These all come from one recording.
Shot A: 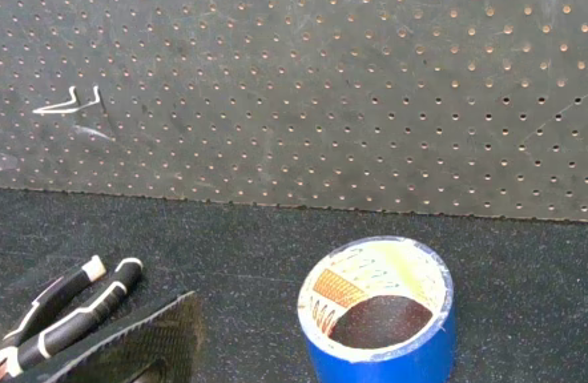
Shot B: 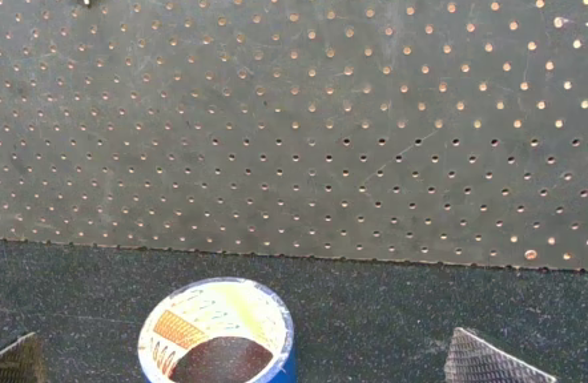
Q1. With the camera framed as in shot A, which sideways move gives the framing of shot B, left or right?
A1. right

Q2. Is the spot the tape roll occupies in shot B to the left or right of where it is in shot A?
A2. left

